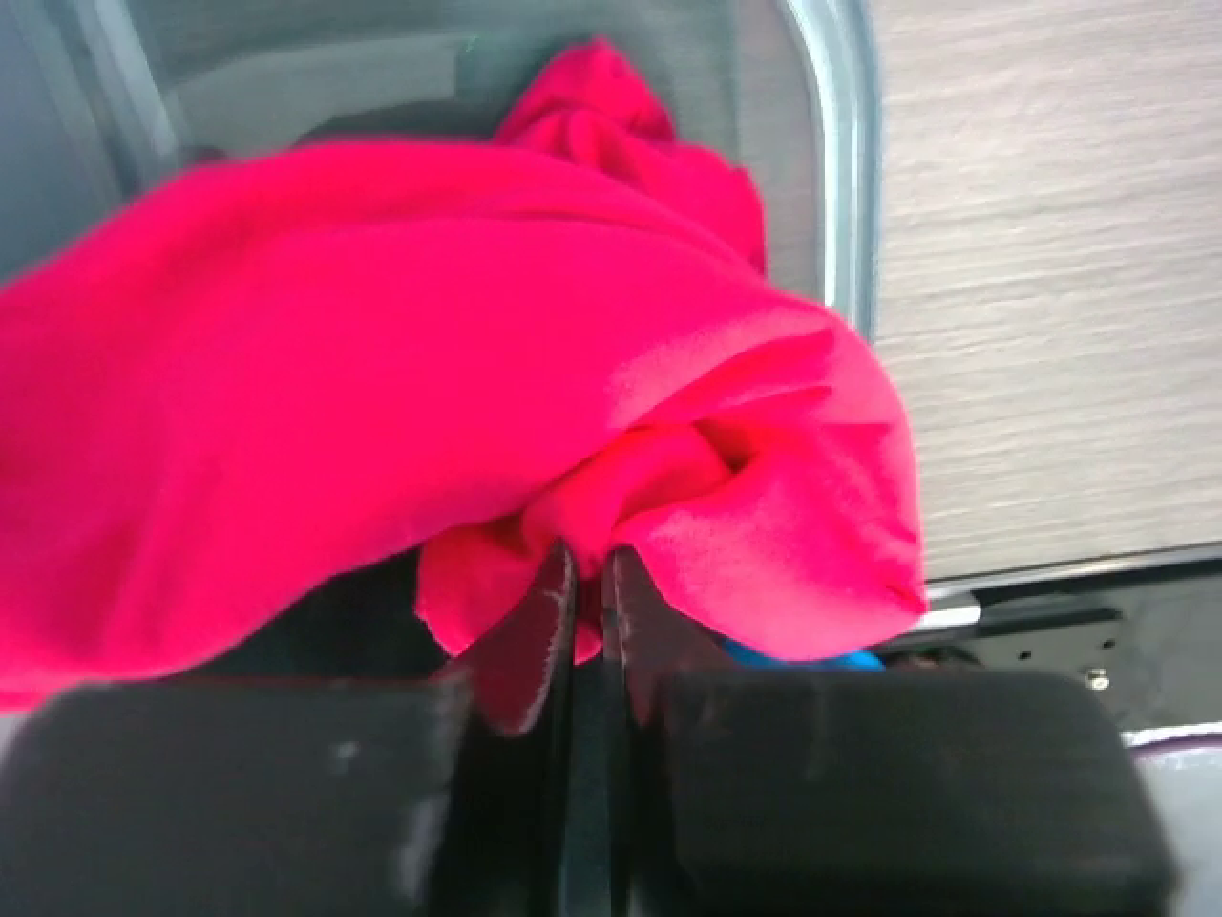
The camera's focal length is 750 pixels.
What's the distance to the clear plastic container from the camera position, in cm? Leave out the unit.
21.9

